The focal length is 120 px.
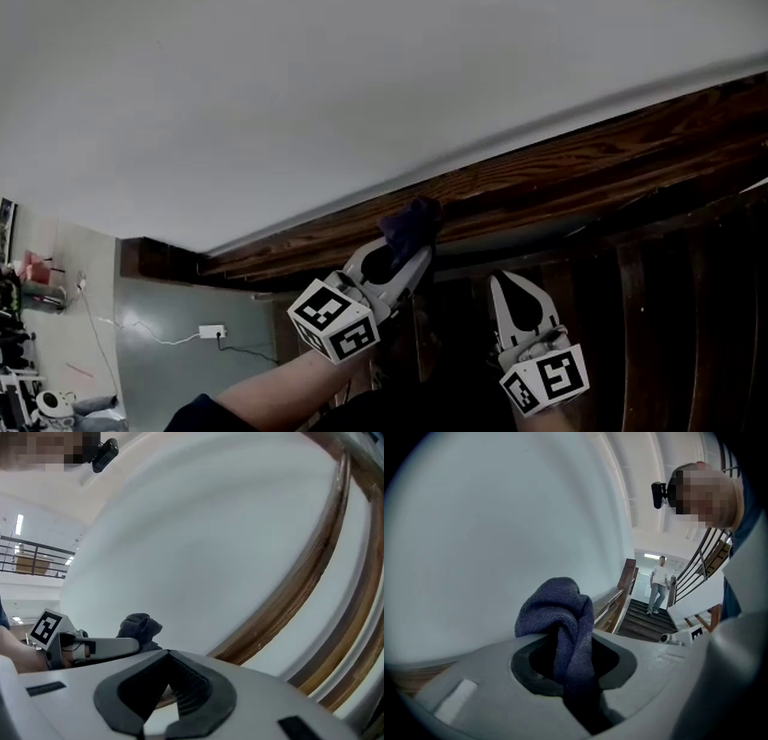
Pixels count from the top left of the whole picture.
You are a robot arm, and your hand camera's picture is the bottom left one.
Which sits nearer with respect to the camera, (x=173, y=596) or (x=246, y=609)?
(x=246, y=609)

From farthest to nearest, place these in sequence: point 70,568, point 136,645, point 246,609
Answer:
point 70,568 → point 246,609 → point 136,645

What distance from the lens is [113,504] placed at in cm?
51.4

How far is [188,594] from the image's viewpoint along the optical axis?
34.1 centimetres

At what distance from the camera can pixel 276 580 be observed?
0.909ft

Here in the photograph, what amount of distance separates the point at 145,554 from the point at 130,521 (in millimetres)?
215

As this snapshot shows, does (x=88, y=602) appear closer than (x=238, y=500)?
No

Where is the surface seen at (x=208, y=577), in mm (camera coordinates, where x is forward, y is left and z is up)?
(331, -46, 25)

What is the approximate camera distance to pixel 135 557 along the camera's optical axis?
1.364 feet

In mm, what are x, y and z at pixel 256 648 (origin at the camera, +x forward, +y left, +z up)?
(190, -124, -114)

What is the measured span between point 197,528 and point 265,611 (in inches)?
11.75

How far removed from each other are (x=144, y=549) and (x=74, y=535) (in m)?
4.90

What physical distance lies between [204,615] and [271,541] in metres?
0.28

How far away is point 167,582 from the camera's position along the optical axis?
0.36 metres

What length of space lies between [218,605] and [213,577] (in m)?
0.08

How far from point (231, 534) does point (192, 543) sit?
0.12m

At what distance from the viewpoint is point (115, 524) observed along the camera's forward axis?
18.81 inches

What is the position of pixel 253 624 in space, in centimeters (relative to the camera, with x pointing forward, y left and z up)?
(20.3, -11.7, -6.9)

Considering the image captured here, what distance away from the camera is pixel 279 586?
0.26 m

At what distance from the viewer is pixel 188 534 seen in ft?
1.19

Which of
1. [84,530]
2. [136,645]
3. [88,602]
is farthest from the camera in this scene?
[84,530]

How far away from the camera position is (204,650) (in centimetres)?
30.4

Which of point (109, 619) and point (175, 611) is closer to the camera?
point (175, 611)
